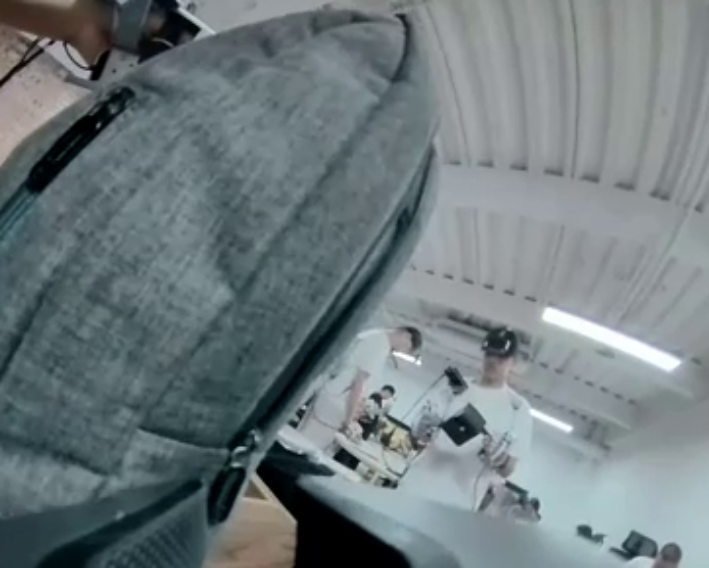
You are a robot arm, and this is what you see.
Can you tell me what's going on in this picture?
A grey fabric backpack fills much of the view, with several people, some standing at cluttered tables, in a white room with a ridged ceiling and bright strip lights behind it.
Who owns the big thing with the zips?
The photo can't tell me that.
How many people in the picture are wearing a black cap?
Just one.
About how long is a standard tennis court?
About 24 metres (78 feet).
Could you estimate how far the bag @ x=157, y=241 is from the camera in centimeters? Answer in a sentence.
In camera coordinates, the bag @ x=157, y=241 has a depth of 8.2 cm.
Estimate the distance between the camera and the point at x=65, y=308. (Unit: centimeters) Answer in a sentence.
From where the picture was taken, the point at x=65, y=308 is about 6.4 cm away.
